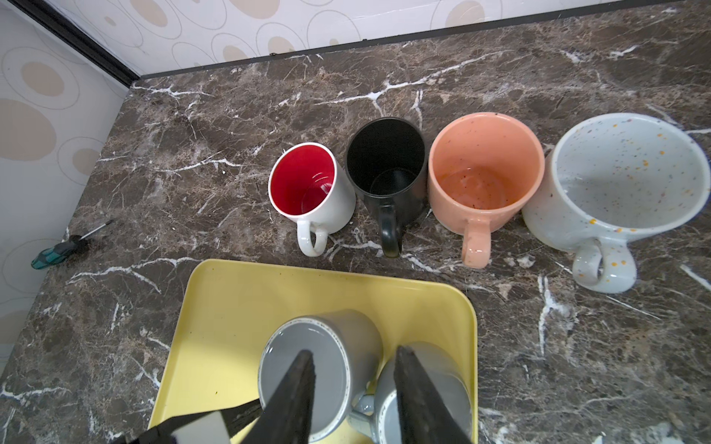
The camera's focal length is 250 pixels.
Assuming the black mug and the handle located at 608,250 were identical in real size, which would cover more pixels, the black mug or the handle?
the handle
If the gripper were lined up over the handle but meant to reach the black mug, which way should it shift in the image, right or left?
left
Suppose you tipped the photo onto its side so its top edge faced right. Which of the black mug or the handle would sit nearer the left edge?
the handle
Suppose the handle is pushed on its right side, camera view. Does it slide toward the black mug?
yes
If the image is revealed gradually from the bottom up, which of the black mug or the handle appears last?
the black mug
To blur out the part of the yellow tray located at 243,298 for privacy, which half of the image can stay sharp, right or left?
right
